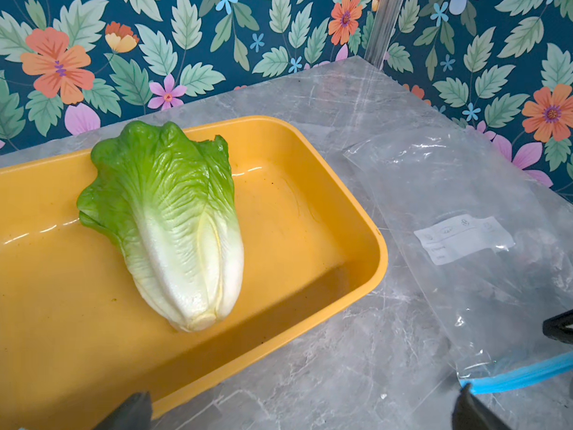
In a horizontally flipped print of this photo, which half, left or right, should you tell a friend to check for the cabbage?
Right.
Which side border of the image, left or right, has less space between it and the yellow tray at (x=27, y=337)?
Left.
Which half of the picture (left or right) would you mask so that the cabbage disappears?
Left.
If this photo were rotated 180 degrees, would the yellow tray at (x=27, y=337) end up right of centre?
Yes.
